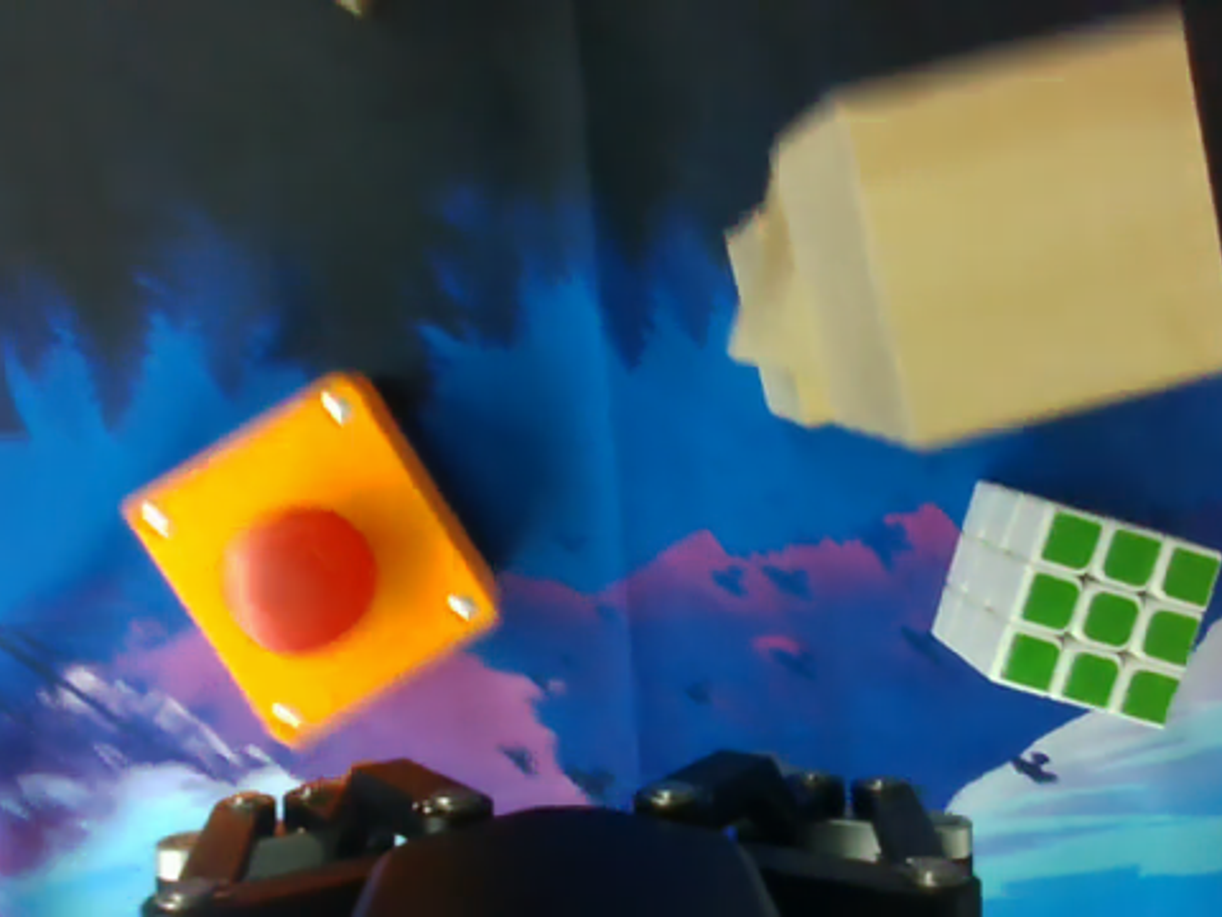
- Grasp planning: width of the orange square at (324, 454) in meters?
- Width-wise, the orange square at (324, 454) comes in at 0.075m.
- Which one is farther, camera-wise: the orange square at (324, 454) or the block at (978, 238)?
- In this photo, of the orange square at (324, 454) and the block at (978, 238), the more distant one is the orange square.
